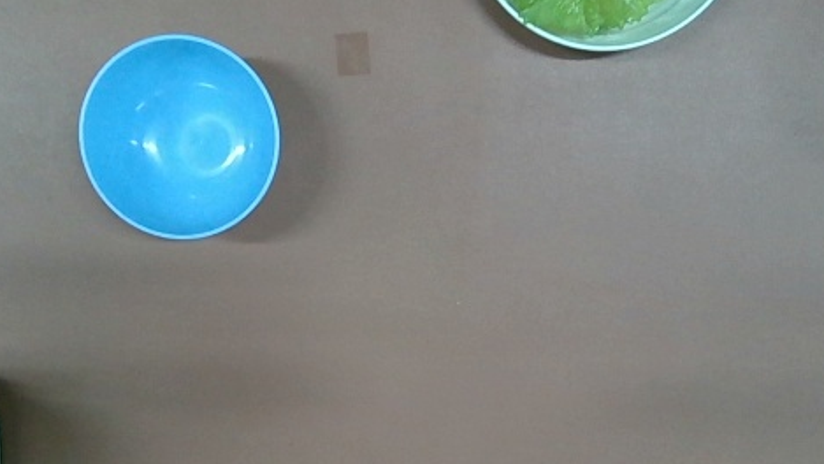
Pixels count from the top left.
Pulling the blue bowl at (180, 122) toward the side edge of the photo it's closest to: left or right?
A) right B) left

B) left

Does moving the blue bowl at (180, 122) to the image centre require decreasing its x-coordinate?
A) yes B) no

B) no

